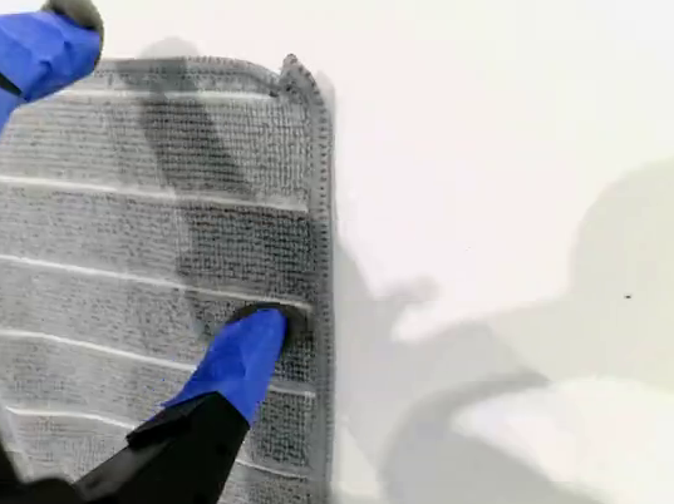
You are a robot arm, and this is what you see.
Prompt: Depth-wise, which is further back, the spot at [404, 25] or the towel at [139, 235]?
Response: The towel at [139, 235]

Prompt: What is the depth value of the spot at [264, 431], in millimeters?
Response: 171 millimeters

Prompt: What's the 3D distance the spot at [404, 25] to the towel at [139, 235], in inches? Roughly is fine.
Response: 4 inches

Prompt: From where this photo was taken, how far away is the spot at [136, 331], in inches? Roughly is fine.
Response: 7 inches

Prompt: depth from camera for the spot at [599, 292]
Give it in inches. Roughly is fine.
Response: 5 inches

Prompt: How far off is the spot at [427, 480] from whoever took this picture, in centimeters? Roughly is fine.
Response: 16 centimeters

